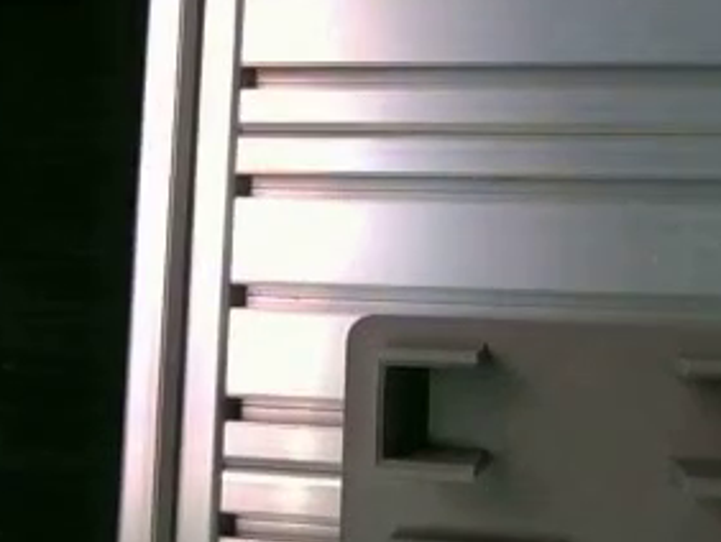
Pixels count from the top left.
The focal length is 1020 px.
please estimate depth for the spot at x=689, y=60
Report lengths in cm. 34.5 centimetres
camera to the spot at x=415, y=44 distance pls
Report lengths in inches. 13.6 inches
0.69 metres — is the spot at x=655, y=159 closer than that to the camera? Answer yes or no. yes
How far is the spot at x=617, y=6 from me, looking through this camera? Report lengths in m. 0.344 metres
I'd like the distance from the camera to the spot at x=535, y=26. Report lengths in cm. 34.5 centimetres
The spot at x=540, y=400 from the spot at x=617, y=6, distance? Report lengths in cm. 13.8 centimetres
